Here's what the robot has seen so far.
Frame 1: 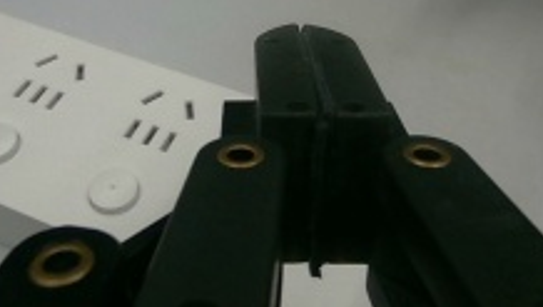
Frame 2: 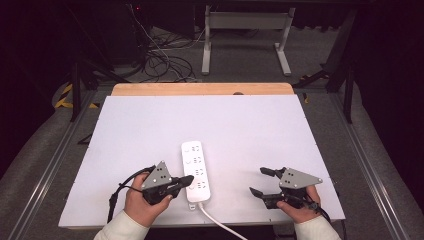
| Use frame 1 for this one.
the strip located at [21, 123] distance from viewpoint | 17 centimetres. |
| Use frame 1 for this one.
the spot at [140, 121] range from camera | 17 centimetres. |
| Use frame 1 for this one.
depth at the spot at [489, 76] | 24 centimetres. |
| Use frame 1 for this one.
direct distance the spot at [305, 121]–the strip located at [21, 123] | 12 centimetres. |
